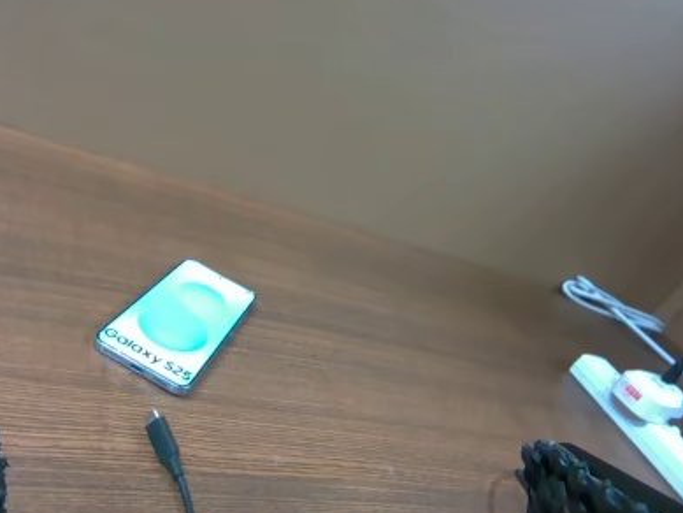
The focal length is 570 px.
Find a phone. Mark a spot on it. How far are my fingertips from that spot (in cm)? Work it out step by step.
Where the fingertips would meet: pixel (272, 466), depth ≈ 9.5 cm
Phone: pixel (165, 336), depth ≈ 38.6 cm
Ahead = object depth - fingertip depth = 38.6 - 9.5 = 29.1 cm
Right of the fingertips ≈ -7.6 cm
Down from the fingertips ≈ 1.4 cm
Distance = √(ahead² + right² + down²) = √(29.1² + (-7.6)² + 1.4²) = 30.1 cm
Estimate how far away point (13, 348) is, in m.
0.328
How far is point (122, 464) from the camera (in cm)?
29.6
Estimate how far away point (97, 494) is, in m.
0.276
